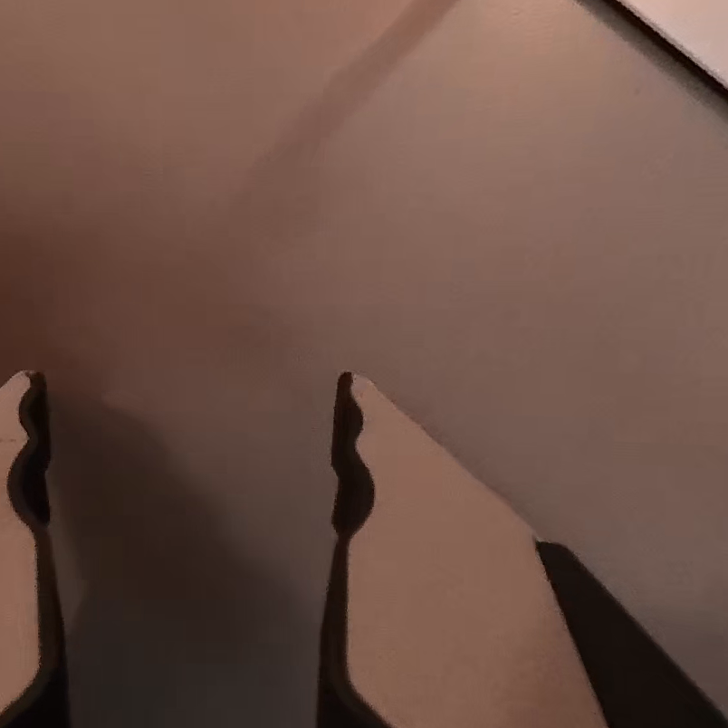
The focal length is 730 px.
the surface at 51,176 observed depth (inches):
6.4
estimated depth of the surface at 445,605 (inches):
3.3
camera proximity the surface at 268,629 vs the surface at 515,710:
surface at 515,710
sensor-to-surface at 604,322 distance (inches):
7.6
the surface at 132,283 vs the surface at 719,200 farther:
surface at 719,200
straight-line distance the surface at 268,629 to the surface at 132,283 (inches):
3.2
